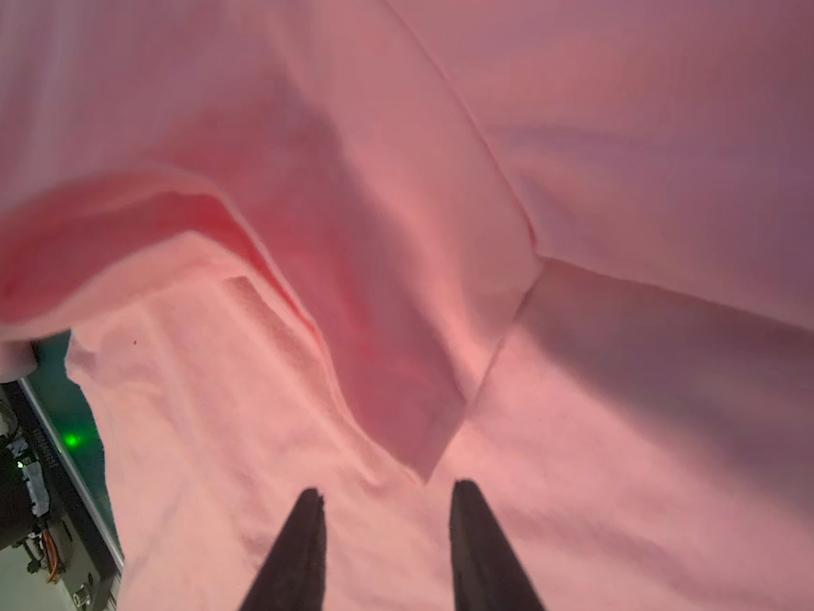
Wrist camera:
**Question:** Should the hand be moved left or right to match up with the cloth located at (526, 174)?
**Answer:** Right

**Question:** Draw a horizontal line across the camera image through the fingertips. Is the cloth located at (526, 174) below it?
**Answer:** No

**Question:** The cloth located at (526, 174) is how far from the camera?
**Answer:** 11.0 centimeters

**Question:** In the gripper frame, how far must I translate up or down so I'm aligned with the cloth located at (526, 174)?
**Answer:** Up by 5.3 centimeters

